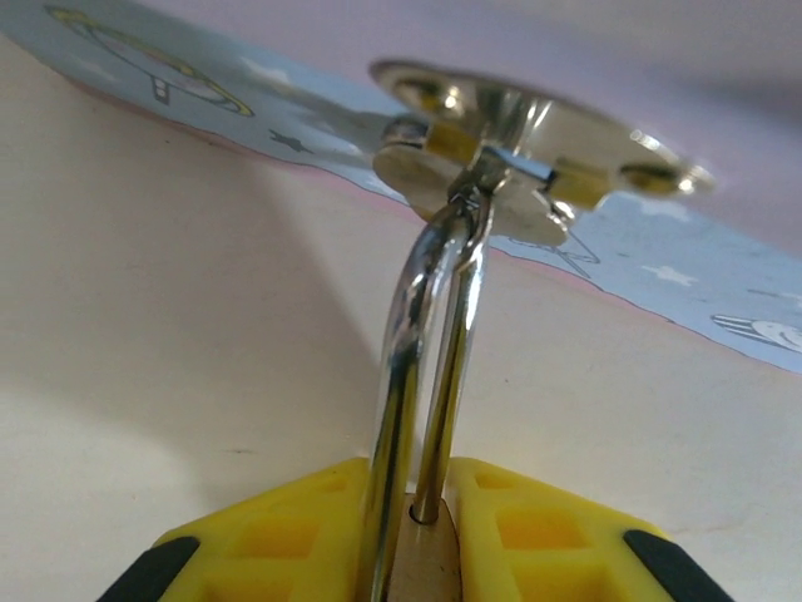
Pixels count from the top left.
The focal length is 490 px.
Measured from the fingertips, the brass padlock at (404, 353) is 4.5 centimeters away.
